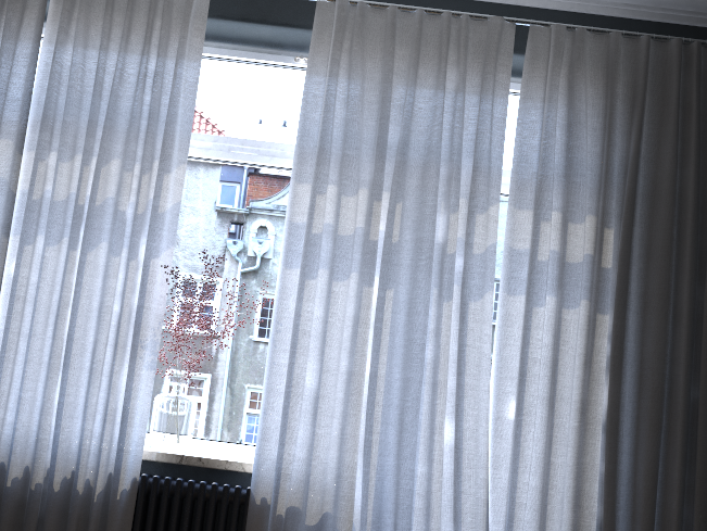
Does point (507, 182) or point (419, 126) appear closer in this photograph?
point (419, 126)

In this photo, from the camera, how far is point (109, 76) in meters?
3.98

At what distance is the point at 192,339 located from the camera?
416 cm

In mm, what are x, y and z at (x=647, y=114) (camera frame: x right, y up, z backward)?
(1208, 618, -4073)

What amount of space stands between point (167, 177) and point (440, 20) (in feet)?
4.31

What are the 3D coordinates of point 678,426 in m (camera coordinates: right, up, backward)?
(1.25, -0.62, -3.76)

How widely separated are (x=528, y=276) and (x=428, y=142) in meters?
0.68

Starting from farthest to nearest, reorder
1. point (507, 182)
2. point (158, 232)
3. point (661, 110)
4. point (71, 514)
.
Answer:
point (507, 182) → point (661, 110) → point (158, 232) → point (71, 514)

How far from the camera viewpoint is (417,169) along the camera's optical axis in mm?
3971

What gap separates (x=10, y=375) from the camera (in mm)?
3669

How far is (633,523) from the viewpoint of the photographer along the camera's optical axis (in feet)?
12.2

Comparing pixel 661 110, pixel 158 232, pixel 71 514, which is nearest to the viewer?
pixel 71 514

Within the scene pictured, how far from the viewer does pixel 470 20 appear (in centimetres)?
412

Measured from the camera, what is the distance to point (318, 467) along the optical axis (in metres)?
3.66

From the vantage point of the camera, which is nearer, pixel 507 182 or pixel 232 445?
pixel 232 445

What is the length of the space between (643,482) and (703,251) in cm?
97

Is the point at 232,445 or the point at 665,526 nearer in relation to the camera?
the point at 665,526

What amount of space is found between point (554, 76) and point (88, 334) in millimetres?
2157

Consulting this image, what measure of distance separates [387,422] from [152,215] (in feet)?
4.07

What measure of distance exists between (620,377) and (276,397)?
1.34 metres

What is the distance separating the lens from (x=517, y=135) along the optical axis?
4.04m

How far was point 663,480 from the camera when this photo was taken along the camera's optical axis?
375 cm

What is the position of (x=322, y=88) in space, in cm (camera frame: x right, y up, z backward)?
(-13, 73, -402)
